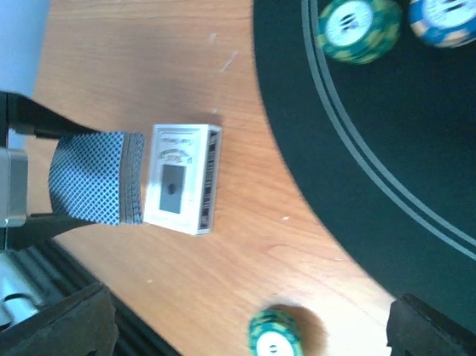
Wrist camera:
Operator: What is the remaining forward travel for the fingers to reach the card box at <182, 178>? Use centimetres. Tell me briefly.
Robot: 18.0 cm along the approach axis.
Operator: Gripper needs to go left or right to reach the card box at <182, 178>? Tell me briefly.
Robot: I'd say left.
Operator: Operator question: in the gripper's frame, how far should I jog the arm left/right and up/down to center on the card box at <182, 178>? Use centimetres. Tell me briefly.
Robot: Go 6.0 cm left and 3.9 cm down.
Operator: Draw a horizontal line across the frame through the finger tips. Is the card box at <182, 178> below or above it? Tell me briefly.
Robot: The card box at <182, 178> appears above the finger tips in the frame.
